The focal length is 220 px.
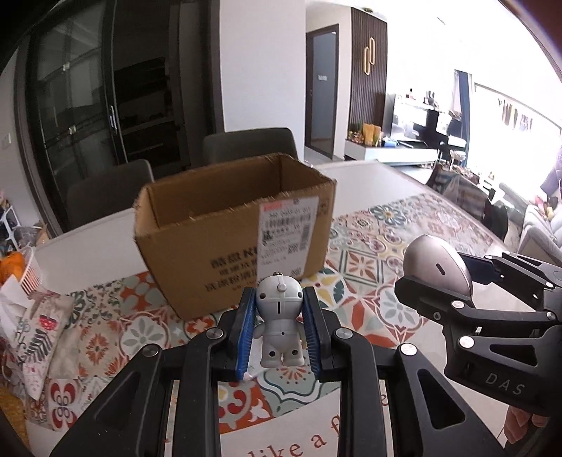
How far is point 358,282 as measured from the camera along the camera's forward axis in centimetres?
33.0

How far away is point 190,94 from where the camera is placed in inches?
47.04

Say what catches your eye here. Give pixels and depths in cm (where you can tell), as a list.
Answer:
- silver case [435,267]: 11.1 cm
- patterned pouch [38,326]
- open cardboard box [224,225]: 21.2 cm

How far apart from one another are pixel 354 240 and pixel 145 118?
11.590 ft

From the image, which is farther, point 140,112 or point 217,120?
point 140,112

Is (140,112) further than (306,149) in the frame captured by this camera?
No

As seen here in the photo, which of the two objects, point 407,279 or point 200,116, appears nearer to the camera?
point 407,279

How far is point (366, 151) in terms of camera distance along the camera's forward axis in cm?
232.4

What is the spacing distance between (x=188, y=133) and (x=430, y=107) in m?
3.876

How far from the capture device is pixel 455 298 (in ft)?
0.272

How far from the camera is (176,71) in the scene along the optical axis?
1.061m

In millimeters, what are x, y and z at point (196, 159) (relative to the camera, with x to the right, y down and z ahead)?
(-639, -624, 1518)

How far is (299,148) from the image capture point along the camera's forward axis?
5.227 feet

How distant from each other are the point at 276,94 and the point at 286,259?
1.414 m

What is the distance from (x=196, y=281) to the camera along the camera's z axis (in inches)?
9.25

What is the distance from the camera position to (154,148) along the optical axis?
2646 mm

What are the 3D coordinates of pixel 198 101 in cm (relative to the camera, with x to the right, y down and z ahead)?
(-57.8, -99.4, 124.7)

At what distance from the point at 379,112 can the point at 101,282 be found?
3.417 meters
